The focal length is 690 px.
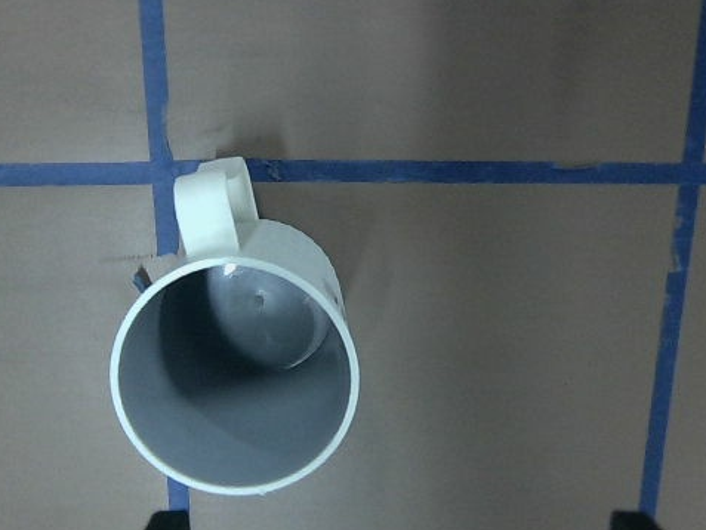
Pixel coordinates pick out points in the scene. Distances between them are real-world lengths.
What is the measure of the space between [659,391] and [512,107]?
160mm

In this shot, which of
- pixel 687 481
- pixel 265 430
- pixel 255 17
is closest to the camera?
pixel 265 430

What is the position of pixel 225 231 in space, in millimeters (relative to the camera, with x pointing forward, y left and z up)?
(227, 42, 11)

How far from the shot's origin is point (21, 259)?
1.012 feet

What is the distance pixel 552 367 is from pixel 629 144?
0.110 meters

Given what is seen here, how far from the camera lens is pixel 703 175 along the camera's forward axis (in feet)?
1.044

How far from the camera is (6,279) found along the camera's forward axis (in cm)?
31.0

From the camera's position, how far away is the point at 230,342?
0.322 meters

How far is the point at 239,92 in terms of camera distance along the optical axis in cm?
29.8

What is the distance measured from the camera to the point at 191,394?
11.02 inches

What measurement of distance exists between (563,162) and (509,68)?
48mm

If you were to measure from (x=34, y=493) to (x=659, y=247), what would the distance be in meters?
0.325

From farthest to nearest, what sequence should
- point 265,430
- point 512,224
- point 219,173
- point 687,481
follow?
point 687,481 → point 512,224 → point 265,430 → point 219,173

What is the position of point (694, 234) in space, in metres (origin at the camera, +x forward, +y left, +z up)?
(0.324, -0.160, 0.014)

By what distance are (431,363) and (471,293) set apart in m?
0.039

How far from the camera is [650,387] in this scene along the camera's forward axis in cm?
34.1

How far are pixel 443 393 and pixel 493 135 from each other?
125 millimetres

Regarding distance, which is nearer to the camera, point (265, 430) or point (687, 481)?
point (265, 430)

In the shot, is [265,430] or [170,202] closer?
[265,430]

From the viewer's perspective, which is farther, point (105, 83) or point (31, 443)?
point (31, 443)

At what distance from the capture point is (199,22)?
290mm

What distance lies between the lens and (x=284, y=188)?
30.8 cm

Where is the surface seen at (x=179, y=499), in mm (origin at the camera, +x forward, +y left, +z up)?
(341, 87, -118)
